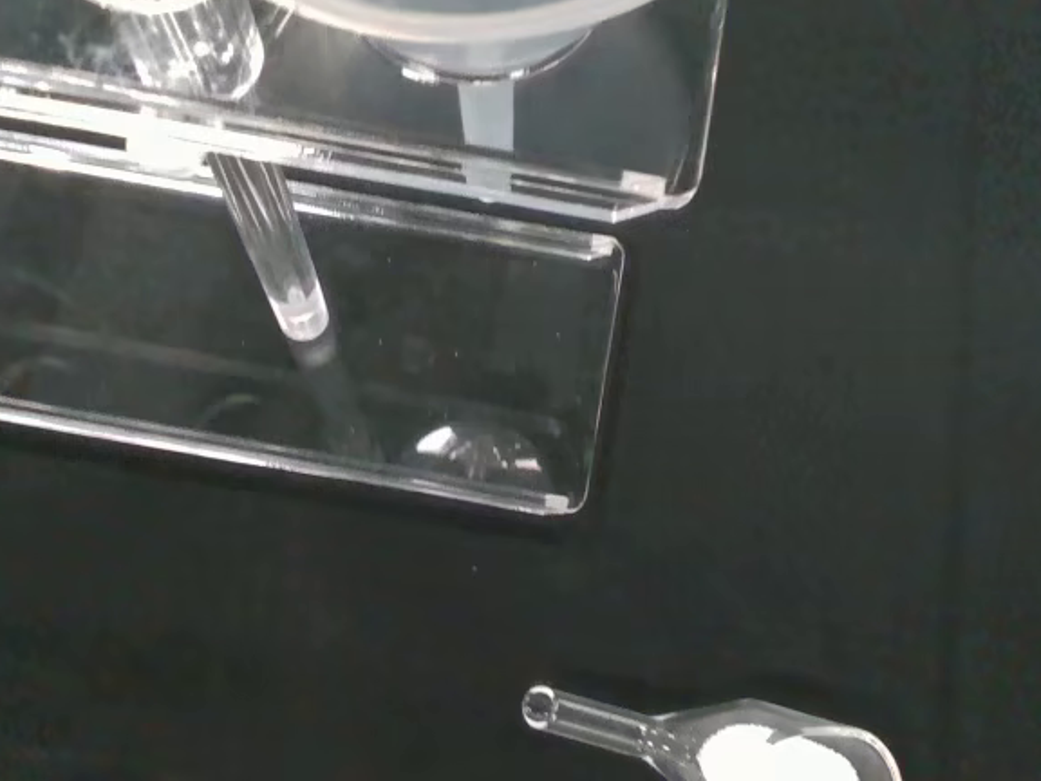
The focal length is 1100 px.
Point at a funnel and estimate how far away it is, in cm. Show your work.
Position in the image: (745, 740)
Opposite edges: (532, 727), (887, 752)
Size in pixels = sqrt((887 - 532)**2 + (752 - 727)**2) = 356 px
True size ~ 9.8 cm
Distance = focal length * true size / size in pixels = 1100 * 9.8 / 356 = 30.3 cm
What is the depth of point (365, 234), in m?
0.372
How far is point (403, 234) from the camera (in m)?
0.373
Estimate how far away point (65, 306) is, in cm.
35.8
